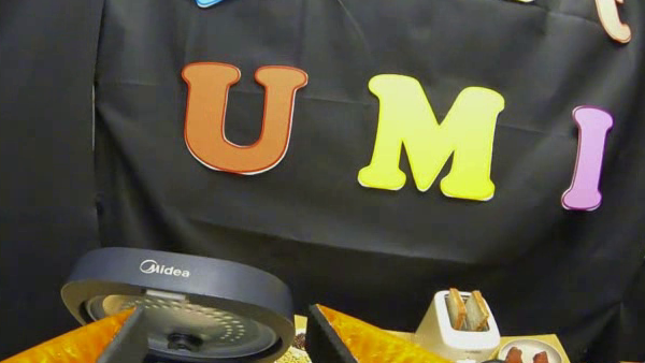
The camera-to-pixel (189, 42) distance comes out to 0.726 m.
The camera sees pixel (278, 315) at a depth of 0.241 m.
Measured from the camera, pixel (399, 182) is 0.769 m away.
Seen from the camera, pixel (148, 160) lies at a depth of 0.767 m.
